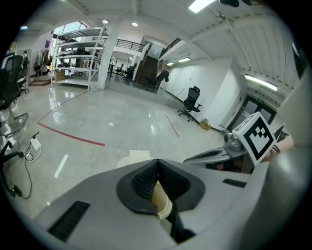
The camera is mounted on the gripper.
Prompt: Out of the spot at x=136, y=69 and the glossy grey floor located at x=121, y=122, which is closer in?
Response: The glossy grey floor located at x=121, y=122

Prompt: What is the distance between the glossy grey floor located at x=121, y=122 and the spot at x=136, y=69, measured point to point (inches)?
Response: 150in

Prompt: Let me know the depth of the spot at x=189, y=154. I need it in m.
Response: 1.04m

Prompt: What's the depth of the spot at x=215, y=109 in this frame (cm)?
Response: 230cm

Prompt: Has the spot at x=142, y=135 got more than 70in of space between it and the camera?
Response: No

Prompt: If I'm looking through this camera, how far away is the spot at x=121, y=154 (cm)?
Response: 68cm

